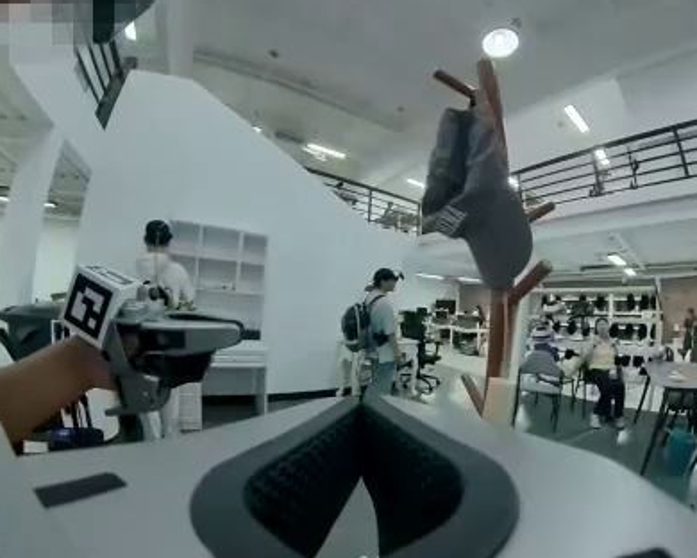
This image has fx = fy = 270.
What distance separates pixel (x=211, y=380) from the camera, in m? Answer in a sentence. -> In camera coordinates, pixel (x=211, y=380) has a depth of 2.61 m.
Depth reading at pixel (x=270, y=260), in m? Answer in a sentence. -> In this image, the depth of pixel (x=270, y=260) is roughly 2.82 m.
what is distance of pixel (x=345, y=235) to the camera
[m] Answer in a sentence. -> The distance between the lens and pixel (x=345, y=235) is 3.48 m.
Which is closer: pixel (x=243, y=220), pixel (x=574, y=115)? Answer in a sentence. -> Comparing pixel (x=243, y=220) and pixel (x=574, y=115), the smaller distance from the camera belongs to pixel (x=243, y=220).
